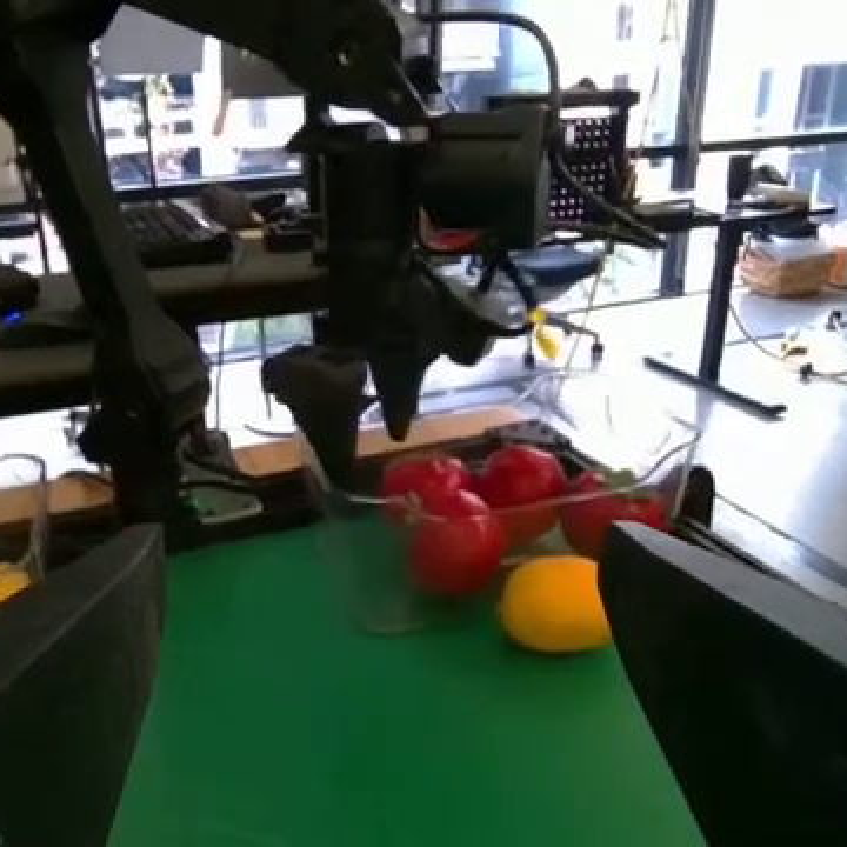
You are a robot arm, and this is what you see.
| the small bright red tomato-like fruit @ (459, 542) real width | 59 mm. |
